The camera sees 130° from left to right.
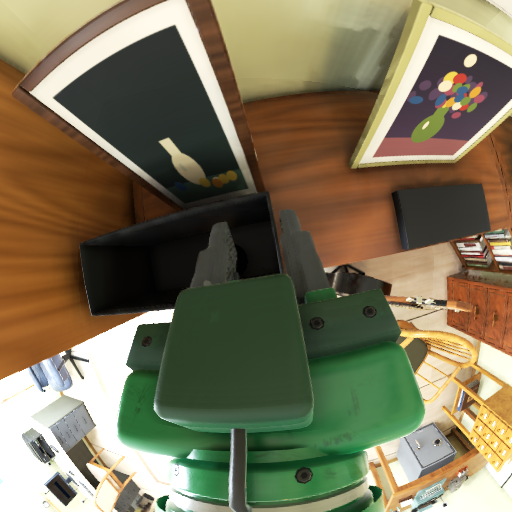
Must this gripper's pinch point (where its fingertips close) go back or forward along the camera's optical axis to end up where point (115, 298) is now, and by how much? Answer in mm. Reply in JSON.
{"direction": "forward", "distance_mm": 87}

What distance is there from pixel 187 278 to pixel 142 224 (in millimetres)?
165

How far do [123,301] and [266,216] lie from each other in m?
0.22

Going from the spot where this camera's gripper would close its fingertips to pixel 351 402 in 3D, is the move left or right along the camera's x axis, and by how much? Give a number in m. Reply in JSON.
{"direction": "right", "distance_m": 0.023}

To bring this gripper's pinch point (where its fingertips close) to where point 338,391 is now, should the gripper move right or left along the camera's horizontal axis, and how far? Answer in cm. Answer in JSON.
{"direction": "right", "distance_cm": 2.1}

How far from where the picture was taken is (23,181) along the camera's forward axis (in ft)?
0.45

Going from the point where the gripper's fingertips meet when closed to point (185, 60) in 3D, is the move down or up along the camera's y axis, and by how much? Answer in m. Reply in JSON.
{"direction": "up", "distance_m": 0.100}

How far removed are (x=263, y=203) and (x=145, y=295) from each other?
0.761 ft

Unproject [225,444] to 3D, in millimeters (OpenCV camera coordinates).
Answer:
(-8, 47, 43)

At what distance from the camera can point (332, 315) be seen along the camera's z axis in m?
0.07

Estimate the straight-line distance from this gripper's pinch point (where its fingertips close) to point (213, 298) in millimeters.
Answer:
107

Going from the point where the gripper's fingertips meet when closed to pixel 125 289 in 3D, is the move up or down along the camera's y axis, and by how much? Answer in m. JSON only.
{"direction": "down", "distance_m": 0.062}

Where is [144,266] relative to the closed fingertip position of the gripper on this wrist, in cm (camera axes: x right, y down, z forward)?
(-17.5, 3.3, 16.8)

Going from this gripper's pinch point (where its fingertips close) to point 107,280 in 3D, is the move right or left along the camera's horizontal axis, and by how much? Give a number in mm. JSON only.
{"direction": "left", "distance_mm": 183}

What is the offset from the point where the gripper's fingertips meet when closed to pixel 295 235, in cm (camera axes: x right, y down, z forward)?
(2.1, 0.5, -3.8)

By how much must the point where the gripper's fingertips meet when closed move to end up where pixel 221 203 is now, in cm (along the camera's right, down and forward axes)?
(-2.9, -2.6, 2.2)

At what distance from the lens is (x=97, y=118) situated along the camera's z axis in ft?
0.38

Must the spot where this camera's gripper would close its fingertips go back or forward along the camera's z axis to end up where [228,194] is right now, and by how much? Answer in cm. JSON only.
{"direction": "forward", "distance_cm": 14.7}

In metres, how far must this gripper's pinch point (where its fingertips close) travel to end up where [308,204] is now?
0.19

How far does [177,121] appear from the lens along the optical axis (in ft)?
0.48
